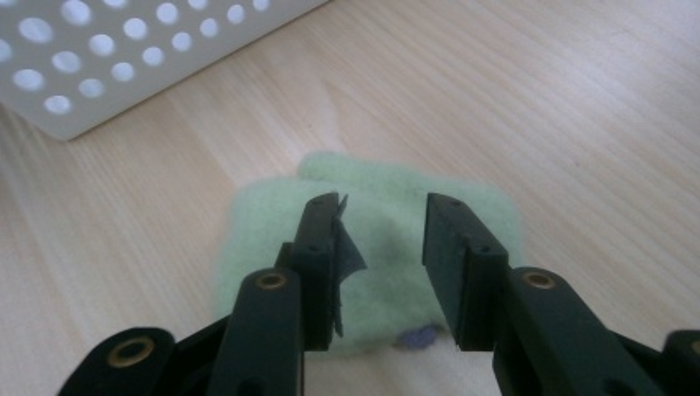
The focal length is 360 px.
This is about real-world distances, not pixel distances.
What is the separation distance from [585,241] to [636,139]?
0.218ft

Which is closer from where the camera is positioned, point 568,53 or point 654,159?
point 654,159

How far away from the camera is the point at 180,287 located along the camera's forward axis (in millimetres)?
145

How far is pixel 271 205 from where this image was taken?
15.7 cm

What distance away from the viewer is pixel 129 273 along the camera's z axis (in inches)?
5.83

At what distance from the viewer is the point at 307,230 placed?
3.23 inches

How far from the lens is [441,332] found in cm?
13.8

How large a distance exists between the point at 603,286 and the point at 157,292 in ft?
0.60

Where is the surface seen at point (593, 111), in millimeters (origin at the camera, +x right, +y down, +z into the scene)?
(126, -45, 183)

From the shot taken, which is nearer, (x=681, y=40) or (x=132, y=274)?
(x=132, y=274)

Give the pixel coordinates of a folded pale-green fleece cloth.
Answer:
(364, 248)

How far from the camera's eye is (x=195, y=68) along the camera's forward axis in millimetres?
186

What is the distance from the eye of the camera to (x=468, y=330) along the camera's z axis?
0.08 meters

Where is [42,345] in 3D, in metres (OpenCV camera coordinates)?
(-0.118, 0.057, 0.137)

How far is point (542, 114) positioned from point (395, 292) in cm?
12.1

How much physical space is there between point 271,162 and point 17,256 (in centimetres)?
11.3

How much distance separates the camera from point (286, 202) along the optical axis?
0.519 feet

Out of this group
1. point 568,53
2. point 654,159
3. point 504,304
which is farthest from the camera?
point 568,53
